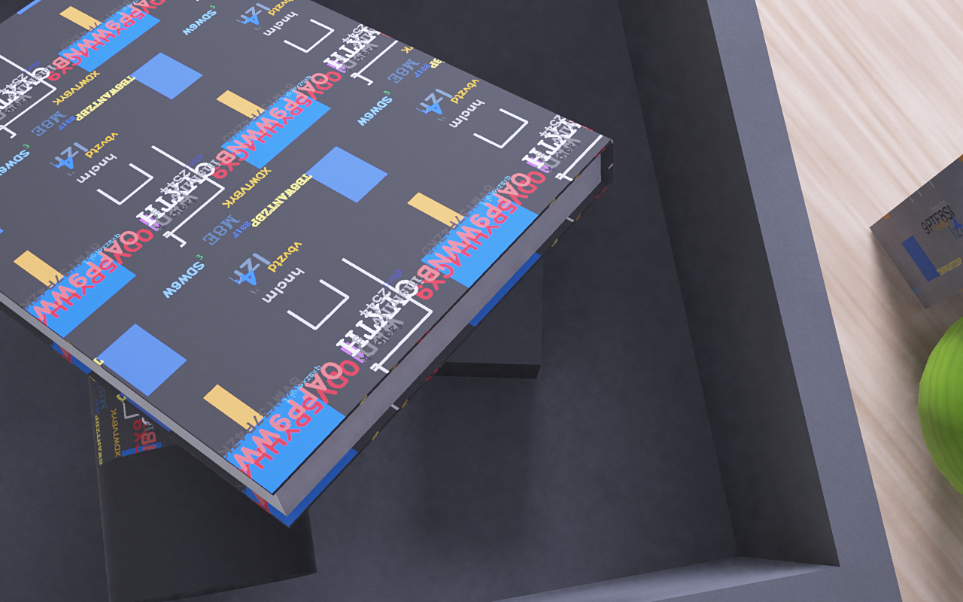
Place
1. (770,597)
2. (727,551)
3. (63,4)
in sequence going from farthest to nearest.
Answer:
1. (727,551)
2. (63,4)
3. (770,597)

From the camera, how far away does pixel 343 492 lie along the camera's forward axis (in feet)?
1.334

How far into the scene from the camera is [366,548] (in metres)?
0.402

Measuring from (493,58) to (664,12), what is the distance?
8.9 centimetres

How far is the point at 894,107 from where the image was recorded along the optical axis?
43.9 cm

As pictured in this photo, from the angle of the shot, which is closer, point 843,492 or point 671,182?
point 843,492

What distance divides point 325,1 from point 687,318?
0.189 metres

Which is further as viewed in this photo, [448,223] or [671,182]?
[671,182]

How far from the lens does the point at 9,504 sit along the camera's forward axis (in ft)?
1.332

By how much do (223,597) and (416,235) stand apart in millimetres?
197

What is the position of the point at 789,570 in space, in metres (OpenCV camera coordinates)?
(0.084, 0.073, 0.305)

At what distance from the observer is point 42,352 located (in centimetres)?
41.7

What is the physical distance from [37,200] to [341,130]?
78 millimetres

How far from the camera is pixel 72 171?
0.288 m

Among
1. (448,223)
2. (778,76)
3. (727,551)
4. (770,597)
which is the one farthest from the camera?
(778,76)

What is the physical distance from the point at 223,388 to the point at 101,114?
0.102m

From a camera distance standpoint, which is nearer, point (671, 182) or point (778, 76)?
point (671, 182)

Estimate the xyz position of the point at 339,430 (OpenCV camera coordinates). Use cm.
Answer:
(-3.0, 2.8, 23.9)

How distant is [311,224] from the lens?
269 millimetres

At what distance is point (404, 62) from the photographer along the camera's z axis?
30.2 cm

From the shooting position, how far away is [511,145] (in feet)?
0.916

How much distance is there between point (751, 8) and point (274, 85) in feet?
0.445

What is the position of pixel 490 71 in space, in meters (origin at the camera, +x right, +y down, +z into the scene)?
(0.004, -0.090, 0.439)
